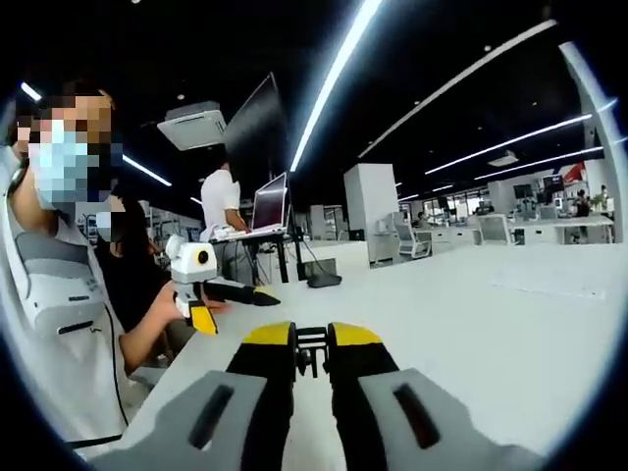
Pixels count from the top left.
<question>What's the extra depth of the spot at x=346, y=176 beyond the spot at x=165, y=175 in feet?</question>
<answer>6.3 ft</answer>
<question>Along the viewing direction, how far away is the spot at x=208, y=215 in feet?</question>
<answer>5.1 ft</answer>
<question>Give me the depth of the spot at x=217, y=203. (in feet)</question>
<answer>5.0 ft</answer>
